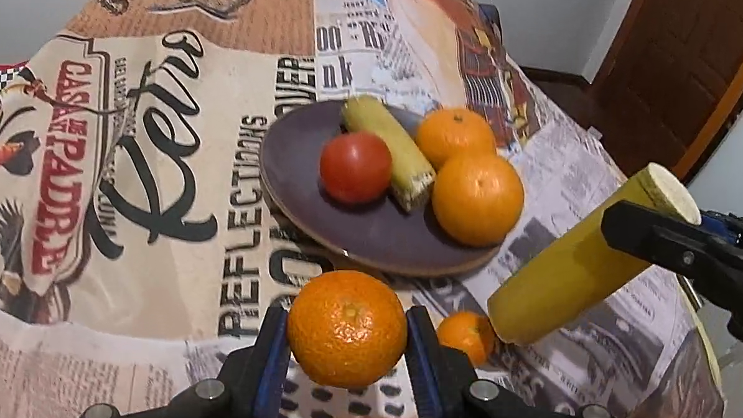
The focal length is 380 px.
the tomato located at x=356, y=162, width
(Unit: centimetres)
4.6 centimetres
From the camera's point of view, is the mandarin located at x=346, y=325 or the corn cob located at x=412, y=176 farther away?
The corn cob
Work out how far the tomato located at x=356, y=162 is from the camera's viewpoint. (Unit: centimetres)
23.9 centimetres
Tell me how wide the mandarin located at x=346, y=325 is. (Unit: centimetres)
3.5 centimetres
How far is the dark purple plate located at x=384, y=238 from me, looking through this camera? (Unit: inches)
9.9 inches
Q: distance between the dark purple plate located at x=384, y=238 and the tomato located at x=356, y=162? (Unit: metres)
0.053 metres
